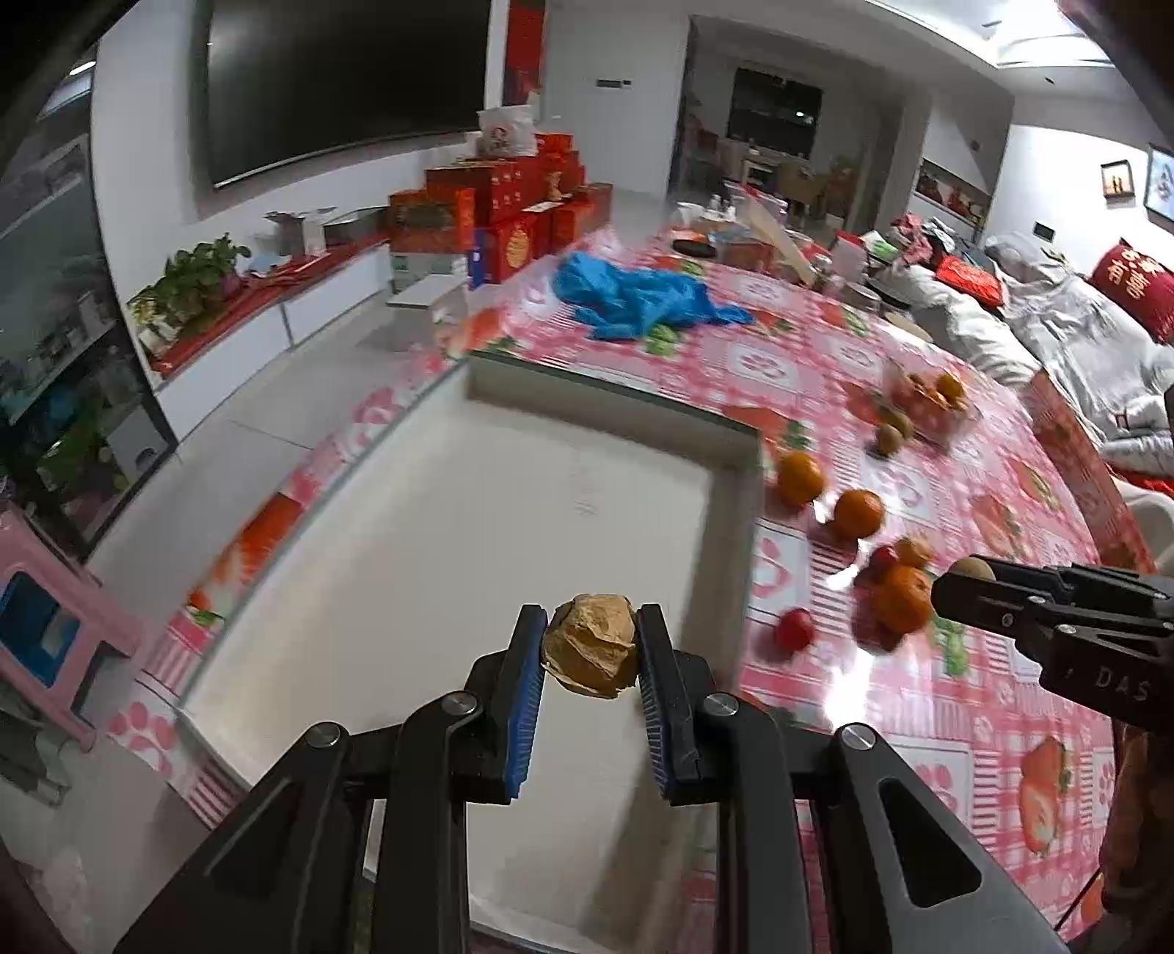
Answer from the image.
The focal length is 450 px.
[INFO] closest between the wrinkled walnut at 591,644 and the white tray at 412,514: wrinkled walnut
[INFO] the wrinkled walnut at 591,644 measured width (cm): 2.3
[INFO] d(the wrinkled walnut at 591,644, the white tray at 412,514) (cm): 17.5
